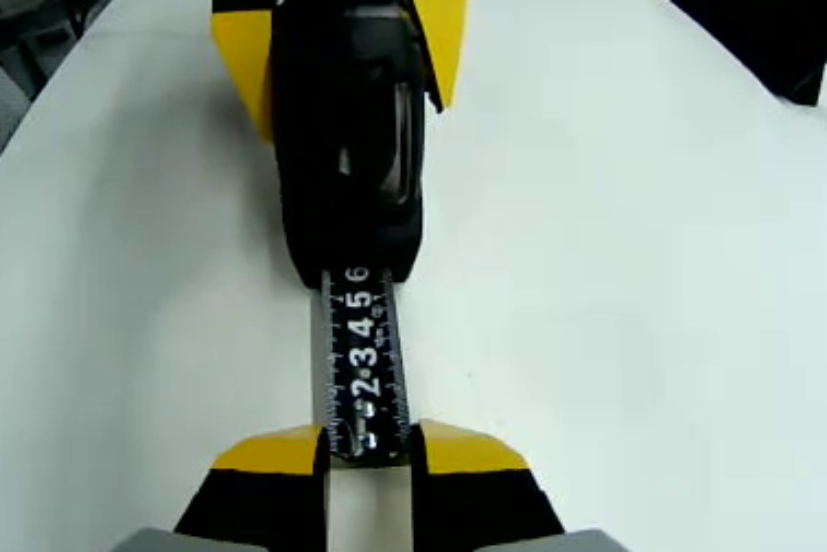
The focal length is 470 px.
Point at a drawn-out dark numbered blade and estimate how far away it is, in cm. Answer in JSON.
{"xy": [366, 382], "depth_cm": 12.7}
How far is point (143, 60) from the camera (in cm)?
27.6
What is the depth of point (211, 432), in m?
0.125
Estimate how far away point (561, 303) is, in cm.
15.2
